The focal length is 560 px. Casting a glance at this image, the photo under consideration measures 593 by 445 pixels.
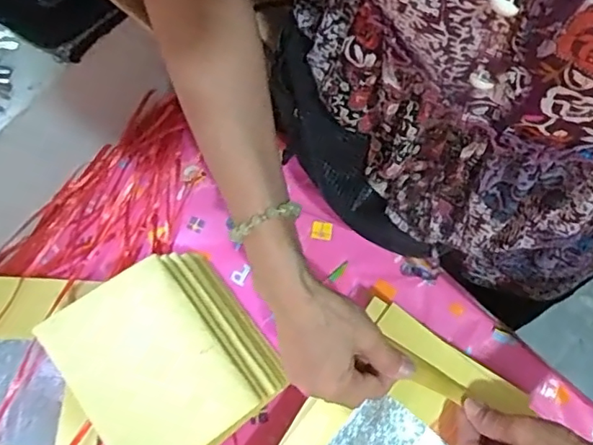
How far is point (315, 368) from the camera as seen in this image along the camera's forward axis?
1.350 ft

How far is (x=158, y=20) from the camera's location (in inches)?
14.51

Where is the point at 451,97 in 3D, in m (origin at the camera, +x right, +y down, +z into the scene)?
(0.089, -0.072, 0.313)

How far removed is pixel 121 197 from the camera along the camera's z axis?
2.069ft

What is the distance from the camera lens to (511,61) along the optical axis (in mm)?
251

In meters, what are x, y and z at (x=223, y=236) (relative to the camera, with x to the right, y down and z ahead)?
(-0.074, 0.015, 0.618)

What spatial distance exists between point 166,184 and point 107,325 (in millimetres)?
183

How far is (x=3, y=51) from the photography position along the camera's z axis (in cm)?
54.9

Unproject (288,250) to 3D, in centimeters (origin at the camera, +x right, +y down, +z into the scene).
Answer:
(-0.4, 2.0, 39.5)

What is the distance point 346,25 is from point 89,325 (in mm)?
324

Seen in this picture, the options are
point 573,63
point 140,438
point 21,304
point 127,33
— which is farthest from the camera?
point 21,304

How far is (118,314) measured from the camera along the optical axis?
507mm

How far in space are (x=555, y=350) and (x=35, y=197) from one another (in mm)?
1094

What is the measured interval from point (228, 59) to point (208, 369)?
262mm

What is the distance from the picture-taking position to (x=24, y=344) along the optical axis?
2.066ft

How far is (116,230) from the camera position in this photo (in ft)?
2.074

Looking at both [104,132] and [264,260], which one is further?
[104,132]

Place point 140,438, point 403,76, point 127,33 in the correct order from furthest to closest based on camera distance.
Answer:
1. point 127,33
2. point 140,438
3. point 403,76

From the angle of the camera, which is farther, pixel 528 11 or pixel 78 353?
pixel 78 353

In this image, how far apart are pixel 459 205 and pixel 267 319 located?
252 millimetres

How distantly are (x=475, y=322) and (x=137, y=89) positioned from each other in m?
0.421

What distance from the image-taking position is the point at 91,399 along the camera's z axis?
0.468 meters

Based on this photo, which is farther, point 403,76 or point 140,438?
point 140,438
